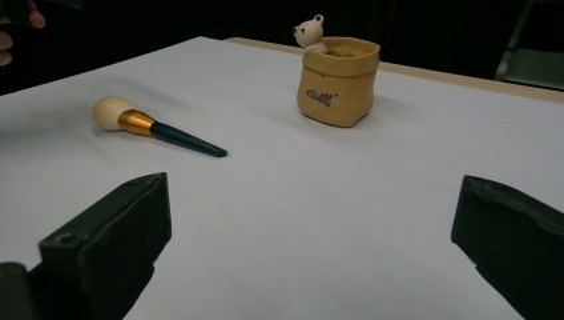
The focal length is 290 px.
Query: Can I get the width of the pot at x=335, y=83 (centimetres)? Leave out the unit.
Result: 7.3
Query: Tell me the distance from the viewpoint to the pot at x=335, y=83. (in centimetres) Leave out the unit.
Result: 28.7
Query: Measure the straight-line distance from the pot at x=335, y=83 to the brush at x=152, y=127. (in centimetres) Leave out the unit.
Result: 20.1
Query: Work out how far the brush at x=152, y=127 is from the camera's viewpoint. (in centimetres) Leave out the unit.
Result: 31.4
